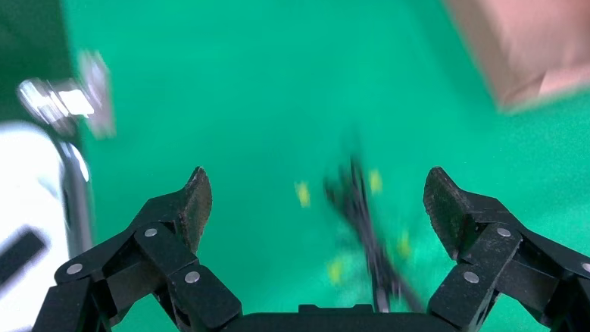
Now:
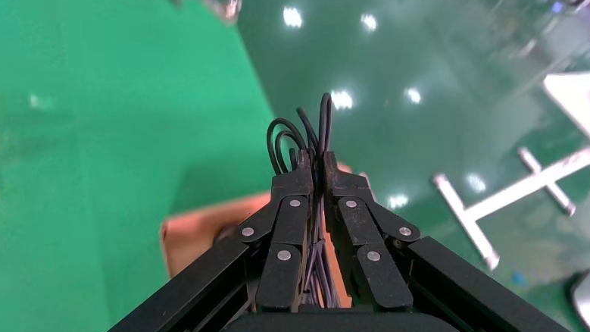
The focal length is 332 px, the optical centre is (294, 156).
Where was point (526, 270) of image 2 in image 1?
out of view
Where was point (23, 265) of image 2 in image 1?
out of view
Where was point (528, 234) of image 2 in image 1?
out of view
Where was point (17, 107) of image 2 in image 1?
out of view
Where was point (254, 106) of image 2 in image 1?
out of view
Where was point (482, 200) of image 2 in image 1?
out of view
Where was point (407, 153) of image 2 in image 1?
out of view
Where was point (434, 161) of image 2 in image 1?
out of view
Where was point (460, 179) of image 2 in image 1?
out of view
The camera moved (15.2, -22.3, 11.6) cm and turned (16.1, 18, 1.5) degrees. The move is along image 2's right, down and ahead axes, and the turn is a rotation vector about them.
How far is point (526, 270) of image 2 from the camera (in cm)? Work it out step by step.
Same point in image 1: out of view, so can't triangulate
Depth ≈ 65.7 cm
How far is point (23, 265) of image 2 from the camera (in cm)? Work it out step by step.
Same point in image 1: out of view, so can't triangulate
Depth ≈ 29.6 cm
